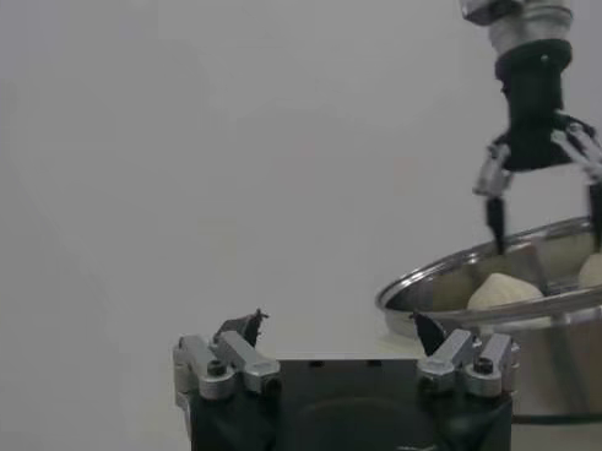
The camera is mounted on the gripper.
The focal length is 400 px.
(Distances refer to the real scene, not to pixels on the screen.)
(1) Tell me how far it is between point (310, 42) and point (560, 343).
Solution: approx 0.585 meters
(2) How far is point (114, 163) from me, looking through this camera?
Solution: Depth: 0.571 meters.
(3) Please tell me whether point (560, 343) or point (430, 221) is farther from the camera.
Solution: I'd go with point (430, 221).
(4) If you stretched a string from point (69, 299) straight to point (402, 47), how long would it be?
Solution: The distance is about 0.653 meters.
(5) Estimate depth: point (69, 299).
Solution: Roughly 0.548 meters from the viewpoint.
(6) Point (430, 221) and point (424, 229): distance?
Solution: Roughly 0.019 meters in a straight line.
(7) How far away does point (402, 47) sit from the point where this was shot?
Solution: It's about 0.695 meters away.
